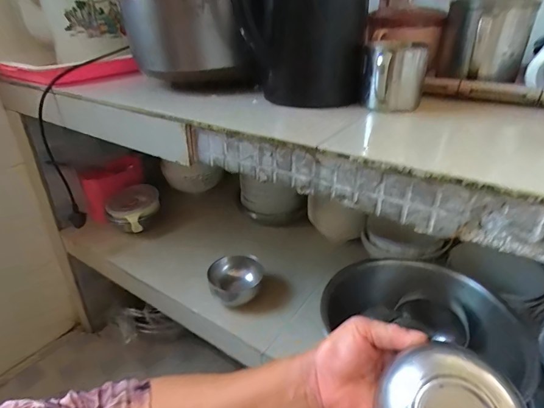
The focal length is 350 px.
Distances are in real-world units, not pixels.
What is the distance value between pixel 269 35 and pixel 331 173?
25.5cm

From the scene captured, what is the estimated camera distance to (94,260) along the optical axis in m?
0.886

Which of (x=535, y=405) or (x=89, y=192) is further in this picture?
(x=89, y=192)

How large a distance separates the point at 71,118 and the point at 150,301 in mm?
418

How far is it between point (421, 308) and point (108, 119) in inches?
27.63

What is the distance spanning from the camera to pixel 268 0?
0.488m

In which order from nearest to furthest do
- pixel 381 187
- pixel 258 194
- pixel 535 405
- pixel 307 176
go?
1. pixel 381 187
2. pixel 307 176
3. pixel 535 405
4. pixel 258 194

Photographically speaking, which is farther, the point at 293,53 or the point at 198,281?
the point at 198,281

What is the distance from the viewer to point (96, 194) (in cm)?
92.5

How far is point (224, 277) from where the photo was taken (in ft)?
2.321

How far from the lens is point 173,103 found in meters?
0.658

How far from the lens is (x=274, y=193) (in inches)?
32.93

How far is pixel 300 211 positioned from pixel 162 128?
398 millimetres

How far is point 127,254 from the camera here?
34.95 inches

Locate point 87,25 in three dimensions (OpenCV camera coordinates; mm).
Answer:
(-387, -373, 726)

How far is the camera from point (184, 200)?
100.9 centimetres

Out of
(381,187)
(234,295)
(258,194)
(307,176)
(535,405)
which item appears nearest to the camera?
(381,187)

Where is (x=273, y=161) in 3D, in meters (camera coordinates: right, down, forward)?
(0.002, -0.053, 0.433)

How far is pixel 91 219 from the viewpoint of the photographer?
911mm

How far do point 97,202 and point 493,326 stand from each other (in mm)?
917

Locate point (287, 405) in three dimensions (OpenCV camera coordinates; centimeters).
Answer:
(1.3, 17.9, 30.6)

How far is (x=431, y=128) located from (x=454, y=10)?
18.2 centimetres

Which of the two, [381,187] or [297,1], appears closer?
[381,187]
